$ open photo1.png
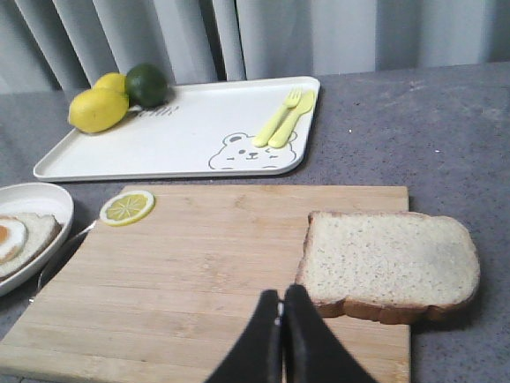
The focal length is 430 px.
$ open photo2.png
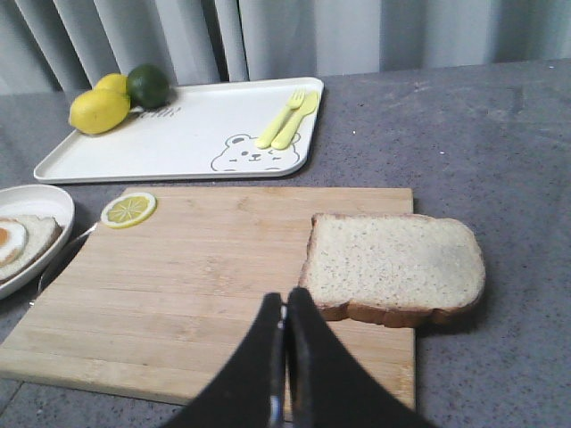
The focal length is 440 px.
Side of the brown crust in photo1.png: right.
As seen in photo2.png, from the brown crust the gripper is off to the left.
